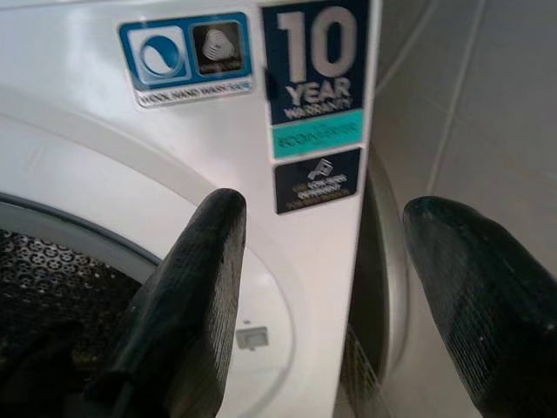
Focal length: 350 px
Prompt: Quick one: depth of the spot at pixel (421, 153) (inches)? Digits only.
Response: 12.7

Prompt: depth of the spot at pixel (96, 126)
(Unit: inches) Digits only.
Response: 6.0

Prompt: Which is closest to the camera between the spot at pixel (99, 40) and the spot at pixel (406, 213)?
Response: spot at pixel (406, 213)

